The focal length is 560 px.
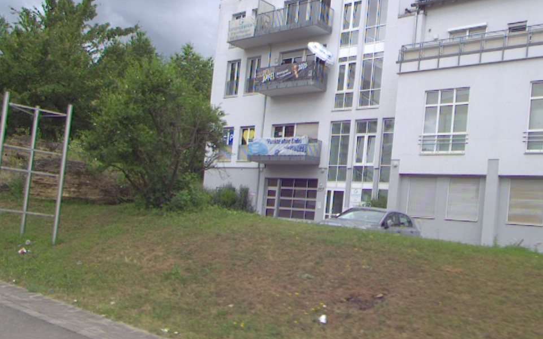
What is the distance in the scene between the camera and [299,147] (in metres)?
32.1

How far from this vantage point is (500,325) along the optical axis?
17.4 ft

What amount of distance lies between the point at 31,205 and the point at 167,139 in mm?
3112

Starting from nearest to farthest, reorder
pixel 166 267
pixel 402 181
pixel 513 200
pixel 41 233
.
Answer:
pixel 166 267 < pixel 41 233 < pixel 513 200 < pixel 402 181

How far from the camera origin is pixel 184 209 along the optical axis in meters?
10.4

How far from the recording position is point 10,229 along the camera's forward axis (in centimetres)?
1030

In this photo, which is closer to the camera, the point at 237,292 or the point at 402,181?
the point at 237,292

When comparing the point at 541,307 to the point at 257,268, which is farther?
the point at 257,268

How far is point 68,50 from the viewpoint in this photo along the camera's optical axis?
17.7 m

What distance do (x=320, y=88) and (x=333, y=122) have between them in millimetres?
2062

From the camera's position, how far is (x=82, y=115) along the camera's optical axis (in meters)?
17.8

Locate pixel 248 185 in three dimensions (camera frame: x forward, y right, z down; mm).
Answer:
(36990, -1425, 1006)

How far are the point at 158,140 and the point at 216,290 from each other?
389 centimetres

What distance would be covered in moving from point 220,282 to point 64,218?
4803 mm

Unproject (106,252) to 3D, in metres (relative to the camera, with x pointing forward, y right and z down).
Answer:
(8.46, -2.41, 1.19)

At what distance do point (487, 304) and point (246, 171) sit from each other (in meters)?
31.9

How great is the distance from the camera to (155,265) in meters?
7.83

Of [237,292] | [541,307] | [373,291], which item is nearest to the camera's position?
[541,307]

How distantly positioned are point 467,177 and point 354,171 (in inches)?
304

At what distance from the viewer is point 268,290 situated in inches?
261

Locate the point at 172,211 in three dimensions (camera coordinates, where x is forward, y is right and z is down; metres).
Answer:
(10.28, -1.75, 0.74)

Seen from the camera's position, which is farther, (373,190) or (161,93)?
(373,190)

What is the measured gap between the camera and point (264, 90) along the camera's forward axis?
3493 cm
